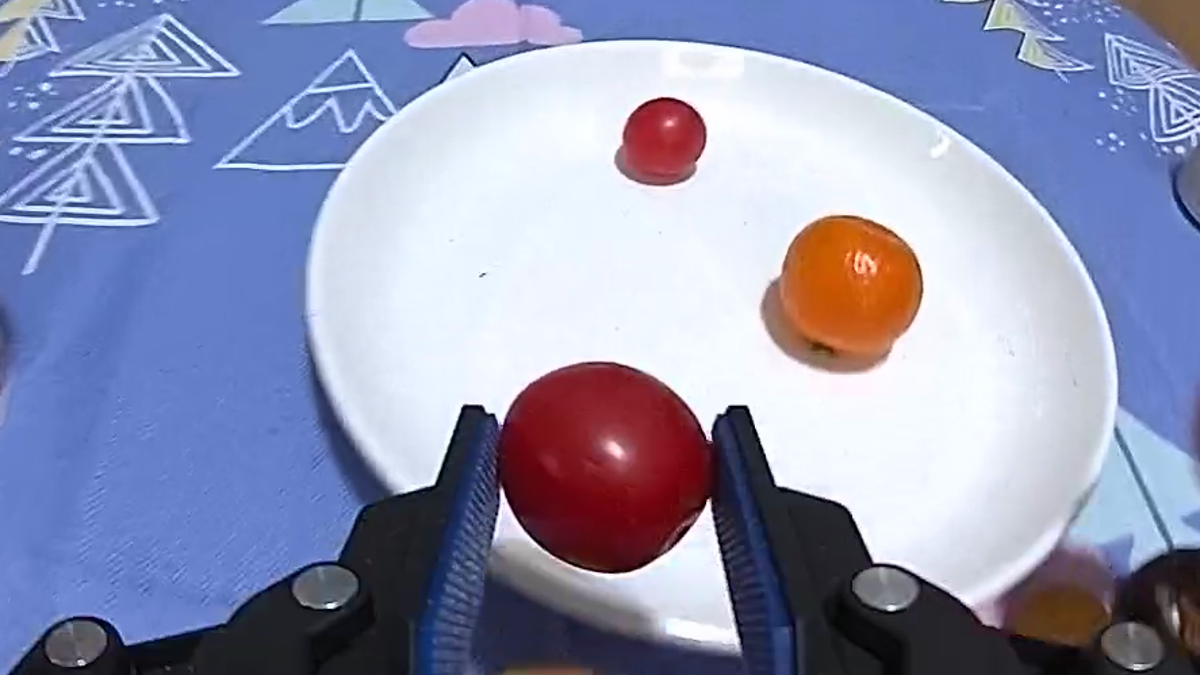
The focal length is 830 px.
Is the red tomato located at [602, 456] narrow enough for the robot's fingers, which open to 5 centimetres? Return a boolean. True
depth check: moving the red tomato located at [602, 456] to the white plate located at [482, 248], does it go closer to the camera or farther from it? Farther.
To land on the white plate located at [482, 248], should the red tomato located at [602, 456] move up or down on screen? Up.
